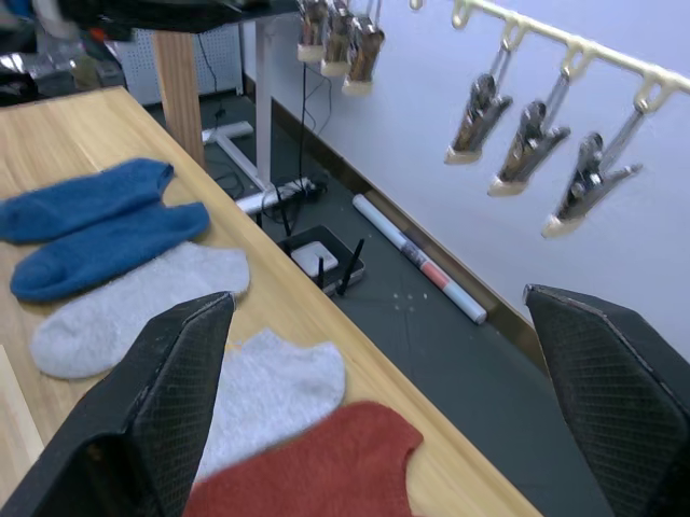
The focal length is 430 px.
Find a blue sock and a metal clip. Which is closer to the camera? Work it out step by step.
Blue sock: pixel (44, 214), depth ≈ 46.5 cm
Metal clip: pixel (533, 144), depth ≈ 25.3 cm
Depths: 25.3 < 46.5
Closer to the camera: metal clip
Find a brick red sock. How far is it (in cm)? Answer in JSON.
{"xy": [343, 469], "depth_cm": 32.9}
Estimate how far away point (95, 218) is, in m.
0.486
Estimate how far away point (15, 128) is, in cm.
61.5
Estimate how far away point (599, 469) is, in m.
0.076
